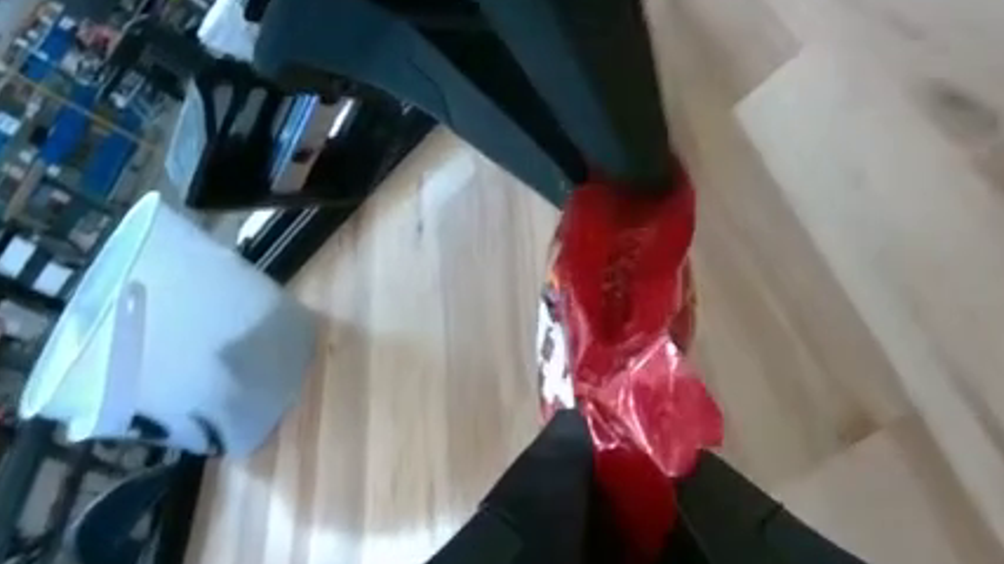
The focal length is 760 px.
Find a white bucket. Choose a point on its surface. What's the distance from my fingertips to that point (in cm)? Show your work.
Where the fingertips would meet: at (611, 452), depth ≈ 11.0 cm
White bucket: at (184, 339), depth ≈ 39.9 cm
Forward = object depth − fingertip depth = 39.9 − 11.0 = 28.9 cm
Right of the fingertips ≈ -19.8 cm
Down from the fingertips ≈ -0.8 cm
Total distance = √(forward² + right² + down²) = √(28.9² + (-19.8)² + (-0.8)²) = 35.0 cm
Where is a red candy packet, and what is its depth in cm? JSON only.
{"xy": [617, 292], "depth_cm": 10.3}
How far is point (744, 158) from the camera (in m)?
0.265
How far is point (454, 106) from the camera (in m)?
0.137
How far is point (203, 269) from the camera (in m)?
0.415
